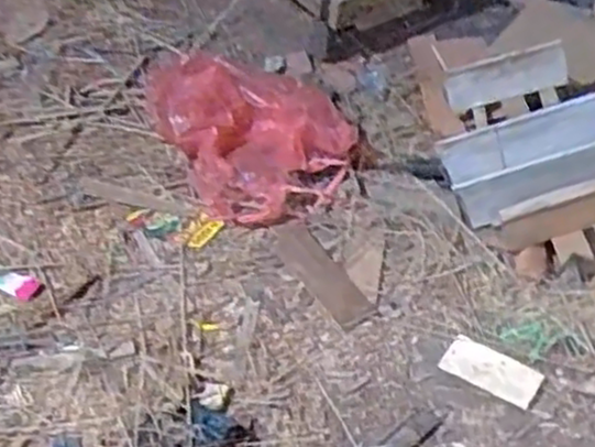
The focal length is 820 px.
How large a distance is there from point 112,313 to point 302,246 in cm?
27.3

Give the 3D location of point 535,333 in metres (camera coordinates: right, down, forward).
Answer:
(0.303, 0.140, 1.037)

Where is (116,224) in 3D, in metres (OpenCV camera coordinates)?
(-0.252, 0.001, 1.153)

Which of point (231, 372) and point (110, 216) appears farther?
point (110, 216)

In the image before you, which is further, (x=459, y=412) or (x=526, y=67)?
(x=526, y=67)

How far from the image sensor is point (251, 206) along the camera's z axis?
1168 millimetres

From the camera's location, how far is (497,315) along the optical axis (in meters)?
1.068

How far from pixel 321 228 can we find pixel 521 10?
673 mm

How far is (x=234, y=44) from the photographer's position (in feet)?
4.670

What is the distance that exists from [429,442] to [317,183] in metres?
0.424

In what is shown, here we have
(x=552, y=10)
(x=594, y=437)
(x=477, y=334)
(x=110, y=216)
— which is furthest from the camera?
(x=552, y=10)

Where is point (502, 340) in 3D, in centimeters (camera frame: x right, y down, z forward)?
(26.2, 15.0, 104.3)

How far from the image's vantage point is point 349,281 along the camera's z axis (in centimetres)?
111.3

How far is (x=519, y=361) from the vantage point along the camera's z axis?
1.020m

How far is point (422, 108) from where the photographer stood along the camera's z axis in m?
1.342

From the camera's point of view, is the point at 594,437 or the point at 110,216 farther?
the point at 110,216

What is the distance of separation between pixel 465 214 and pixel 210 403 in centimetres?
43.9

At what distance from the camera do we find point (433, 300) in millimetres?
1092

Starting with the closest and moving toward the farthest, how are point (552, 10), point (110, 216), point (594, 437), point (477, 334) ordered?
point (594, 437), point (477, 334), point (110, 216), point (552, 10)

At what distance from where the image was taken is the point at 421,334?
1051mm

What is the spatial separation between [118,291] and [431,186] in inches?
18.90

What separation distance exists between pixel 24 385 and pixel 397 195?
0.572 metres

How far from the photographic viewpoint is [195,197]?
1180 mm
